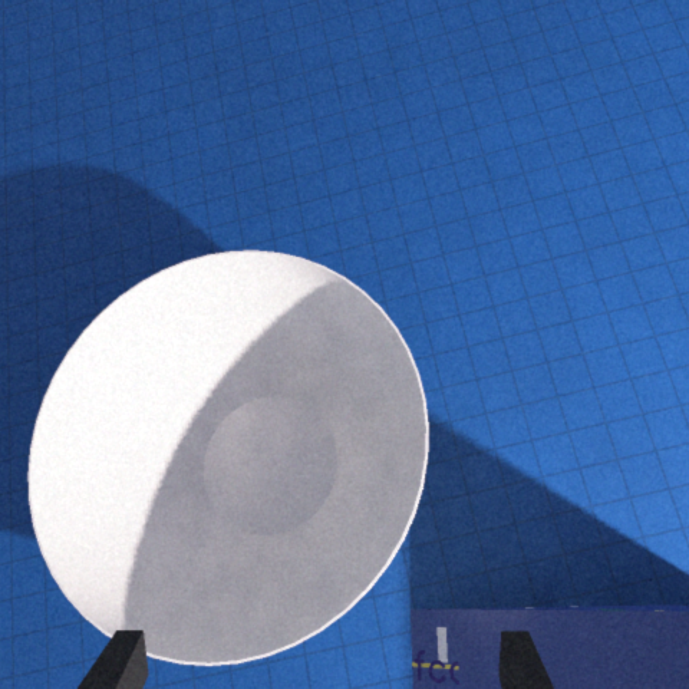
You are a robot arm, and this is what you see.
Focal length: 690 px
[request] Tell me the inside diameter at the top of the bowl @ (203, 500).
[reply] 17.3 cm.
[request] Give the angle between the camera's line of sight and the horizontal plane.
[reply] 68 deg.
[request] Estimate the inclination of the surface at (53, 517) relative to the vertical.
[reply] 15 deg.
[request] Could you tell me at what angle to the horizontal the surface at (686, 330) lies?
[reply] 0 deg.
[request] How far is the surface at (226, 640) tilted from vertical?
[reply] 27 deg.
